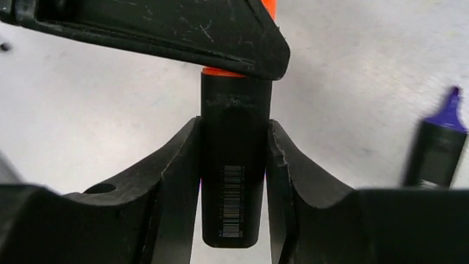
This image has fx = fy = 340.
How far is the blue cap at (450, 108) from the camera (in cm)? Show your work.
Actual size ≈ 2.7 cm
Edges: (445, 128), (456, 87)
Apparent size = √((456 - 445)² + (128 - 87)²) = 42 px
Depth = focal length · actual size / apparent size = 340 · 2.7 / 42 = 21.9 cm
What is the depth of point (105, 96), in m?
0.316
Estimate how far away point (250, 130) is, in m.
0.130
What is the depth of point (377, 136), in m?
0.233
